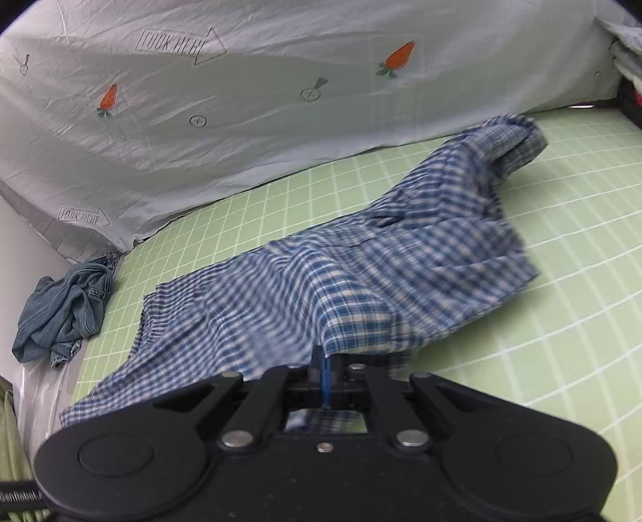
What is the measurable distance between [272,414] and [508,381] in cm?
18.0

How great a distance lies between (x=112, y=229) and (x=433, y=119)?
26.97 inches

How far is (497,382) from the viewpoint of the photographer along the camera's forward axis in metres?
0.175

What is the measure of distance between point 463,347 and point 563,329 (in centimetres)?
8.6

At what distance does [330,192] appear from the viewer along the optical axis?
1.286 feet

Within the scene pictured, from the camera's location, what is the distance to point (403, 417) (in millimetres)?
61

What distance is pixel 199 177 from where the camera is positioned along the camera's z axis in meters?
0.491

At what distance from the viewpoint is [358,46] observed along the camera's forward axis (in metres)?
0.331

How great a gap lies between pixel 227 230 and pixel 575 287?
1.440 ft

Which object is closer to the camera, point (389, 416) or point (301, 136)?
point (389, 416)

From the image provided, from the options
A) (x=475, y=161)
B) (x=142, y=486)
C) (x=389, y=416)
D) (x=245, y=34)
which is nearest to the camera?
(x=142, y=486)

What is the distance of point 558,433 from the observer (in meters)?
0.044

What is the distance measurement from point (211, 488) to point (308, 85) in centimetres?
47.0

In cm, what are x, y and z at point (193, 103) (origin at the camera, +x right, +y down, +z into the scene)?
(-21.5, -27.6, 38.2)

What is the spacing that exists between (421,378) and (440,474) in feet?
0.138

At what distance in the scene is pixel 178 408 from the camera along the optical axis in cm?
6.8

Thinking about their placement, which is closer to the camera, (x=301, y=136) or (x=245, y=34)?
(x=245, y=34)

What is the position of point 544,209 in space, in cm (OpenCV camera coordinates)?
(23.0, -7.2, 25.1)

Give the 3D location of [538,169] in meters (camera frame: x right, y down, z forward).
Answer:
(0.266, -0.136, 0.291)

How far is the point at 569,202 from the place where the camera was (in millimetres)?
243

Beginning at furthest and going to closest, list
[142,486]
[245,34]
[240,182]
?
[240,182], [245,34], [142,486]

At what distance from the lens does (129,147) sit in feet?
1.378

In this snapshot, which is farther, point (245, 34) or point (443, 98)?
point (443, 98)
